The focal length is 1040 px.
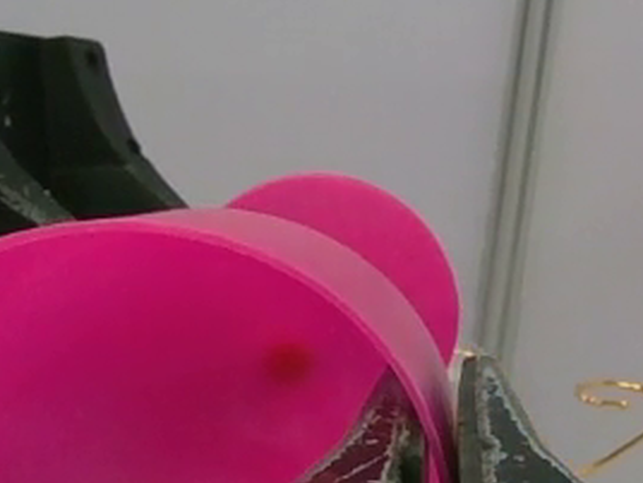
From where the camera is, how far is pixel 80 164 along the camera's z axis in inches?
13.18

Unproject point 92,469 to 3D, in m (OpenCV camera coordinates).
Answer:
(-0.035, 0.035, 0.169)

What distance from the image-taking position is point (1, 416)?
15.9 centimetres

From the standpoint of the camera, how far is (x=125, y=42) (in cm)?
78.2

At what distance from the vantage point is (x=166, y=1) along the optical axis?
789 millimetres

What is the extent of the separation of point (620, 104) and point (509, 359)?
29.8cm

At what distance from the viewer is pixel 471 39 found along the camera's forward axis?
940 millimetres

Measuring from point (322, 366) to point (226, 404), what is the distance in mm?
17

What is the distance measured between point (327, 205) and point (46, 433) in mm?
121

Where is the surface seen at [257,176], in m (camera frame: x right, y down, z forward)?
(-0.048, -0.053, 0.871)

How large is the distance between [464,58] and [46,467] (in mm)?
821

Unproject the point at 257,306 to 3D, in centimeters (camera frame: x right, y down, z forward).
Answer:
(-0.9, 1.0, 16.3)

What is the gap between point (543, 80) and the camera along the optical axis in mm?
966

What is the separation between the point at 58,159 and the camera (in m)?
0.338

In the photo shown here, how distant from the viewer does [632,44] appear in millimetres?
877

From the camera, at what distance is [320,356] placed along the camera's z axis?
0.544ft
